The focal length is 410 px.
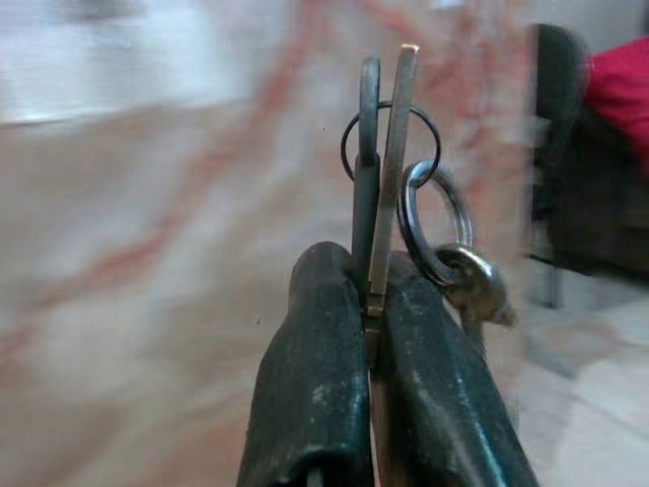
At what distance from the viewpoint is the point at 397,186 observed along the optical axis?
0.228 ft

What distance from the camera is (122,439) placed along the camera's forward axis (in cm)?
21.3

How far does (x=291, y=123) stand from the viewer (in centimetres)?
25.3

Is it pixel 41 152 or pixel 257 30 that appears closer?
pixel 41 152

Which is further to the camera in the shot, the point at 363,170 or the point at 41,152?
the point at 41,152

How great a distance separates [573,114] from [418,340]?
36.94 inches

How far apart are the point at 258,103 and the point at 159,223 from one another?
0.088 metres

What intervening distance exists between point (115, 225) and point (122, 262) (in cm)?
1.8

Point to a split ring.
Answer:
(436, 222)

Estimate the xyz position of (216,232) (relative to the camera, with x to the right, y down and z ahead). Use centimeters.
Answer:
(-6.3, -0.5, 22.9)

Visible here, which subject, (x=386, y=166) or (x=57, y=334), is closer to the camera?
(x=386, y=166)

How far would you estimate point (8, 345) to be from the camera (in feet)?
0.553

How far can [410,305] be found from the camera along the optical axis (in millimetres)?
68

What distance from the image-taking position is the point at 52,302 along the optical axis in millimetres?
177

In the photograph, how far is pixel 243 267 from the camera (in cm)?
24.7

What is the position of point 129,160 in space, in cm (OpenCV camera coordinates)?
(-9.3, -3.8, 18.9)

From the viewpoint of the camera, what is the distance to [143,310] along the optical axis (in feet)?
0.680

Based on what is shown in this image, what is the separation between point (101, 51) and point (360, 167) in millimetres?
153
